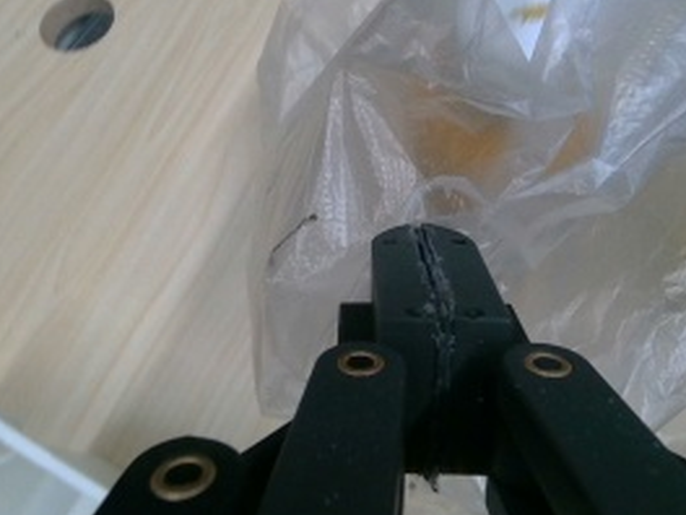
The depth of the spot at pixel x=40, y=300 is 30.9 centimeters.
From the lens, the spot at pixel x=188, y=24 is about 36.4 centimeters away.
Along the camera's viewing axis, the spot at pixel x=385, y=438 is 6.1 centimeters out.
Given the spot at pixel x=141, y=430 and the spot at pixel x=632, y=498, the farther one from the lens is the spot at pixel x=141, y=430.
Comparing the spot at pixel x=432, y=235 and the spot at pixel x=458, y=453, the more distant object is the spot at pixel x=432, y=235.
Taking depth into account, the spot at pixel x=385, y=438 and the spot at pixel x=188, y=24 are 36.2 centimeters apart.
